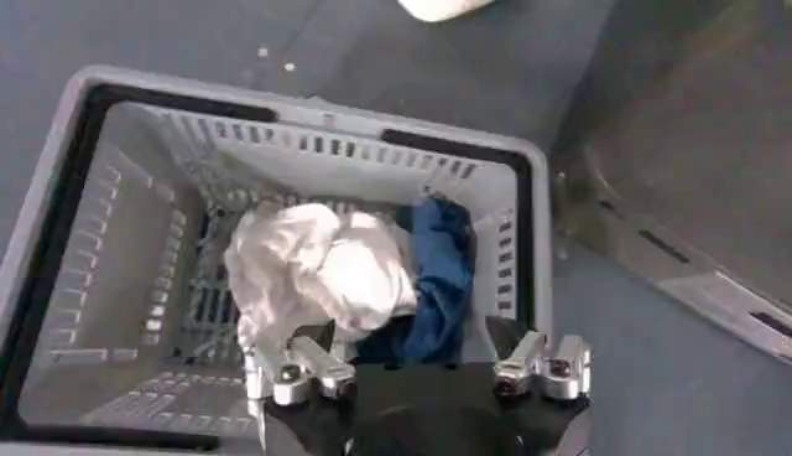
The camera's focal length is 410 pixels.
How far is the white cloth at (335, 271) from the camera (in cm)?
43.3
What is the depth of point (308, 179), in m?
0.473
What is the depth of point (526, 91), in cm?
69.9
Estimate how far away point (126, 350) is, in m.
0.425
